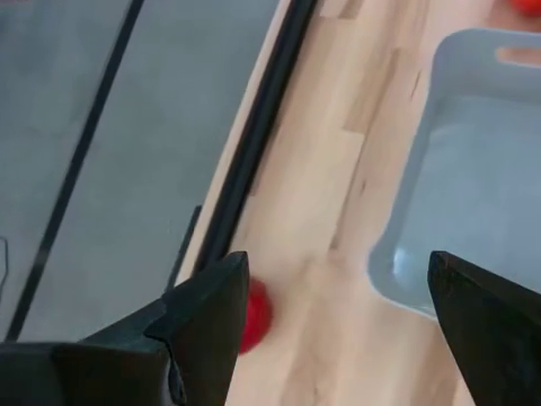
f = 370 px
Query: 20 cm — is the surface at (x=499, y=91) closer than that to the camera?
(A) Yes
(B) No
Result: B
Query: The surface at (x=429, y=368) — depth?
(A) 7.0 cm
(B) 27.0 cm
(C) 53.3 cm
(D) 13.7 cm
Result: B
Query: Looking at this photo, what's the depth of the surface at (x=37, y=296)?
(A) 246.7 cm
(B) 162.0 cm
Result: B
Query: Depth estimate for the surface at (x=131, y=18), please.
(A) 16.9 cm
(B) 80.6 cm
(C) 176.0 cm
(D) 36.9 cm
Result: C
Query: How far does the camera sit from the surface at (x=343, y=289)?
(A) 31.0 cm
(B) 19.8 cm
Result: A
Query: Say which is more distant from the camera: the surface at (x=534, y=148) or the surface at (x=450, y=303).
(A) the surface at (x=450, y=303)
(B) the surface at (x=534, y=148)
Result: B
